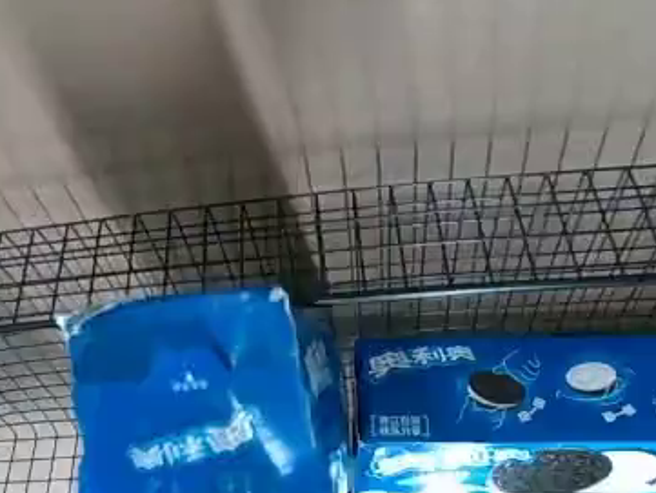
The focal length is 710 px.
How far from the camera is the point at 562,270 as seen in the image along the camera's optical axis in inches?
11.92

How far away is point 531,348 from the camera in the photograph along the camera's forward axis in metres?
0.317

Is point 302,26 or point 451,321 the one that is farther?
point 451,321

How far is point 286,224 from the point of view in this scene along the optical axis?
27.3cm

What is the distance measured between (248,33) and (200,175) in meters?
0.060

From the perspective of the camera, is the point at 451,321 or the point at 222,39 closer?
the point at 222,39

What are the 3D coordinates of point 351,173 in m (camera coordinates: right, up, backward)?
(0.008, 0.026, -0.256)

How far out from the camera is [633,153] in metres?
0.256

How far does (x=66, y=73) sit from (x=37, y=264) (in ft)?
0.322

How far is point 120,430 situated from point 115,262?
3.88 inches

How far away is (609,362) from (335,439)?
0.144 meters

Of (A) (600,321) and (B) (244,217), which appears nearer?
(B) (244,217)

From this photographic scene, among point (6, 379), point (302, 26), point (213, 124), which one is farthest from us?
point (6, 379)

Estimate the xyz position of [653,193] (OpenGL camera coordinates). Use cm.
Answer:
(11.8, 1.9, -27.2)

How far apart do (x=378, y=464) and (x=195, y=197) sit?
13.8cm

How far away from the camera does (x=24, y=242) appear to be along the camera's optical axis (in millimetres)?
273

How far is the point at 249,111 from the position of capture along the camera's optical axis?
0.232 m

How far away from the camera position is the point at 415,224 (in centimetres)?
27.6

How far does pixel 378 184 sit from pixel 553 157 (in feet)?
0.198

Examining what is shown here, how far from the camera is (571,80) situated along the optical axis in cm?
23.1

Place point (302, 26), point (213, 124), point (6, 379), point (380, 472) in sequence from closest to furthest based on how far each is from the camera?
point (302, 26)
point (213, 124)
point (380, 472)
point (6, 379)

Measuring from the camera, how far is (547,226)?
11.10 inches

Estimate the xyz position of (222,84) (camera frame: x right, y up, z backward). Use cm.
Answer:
(-3.3, 5.0, -22.3)
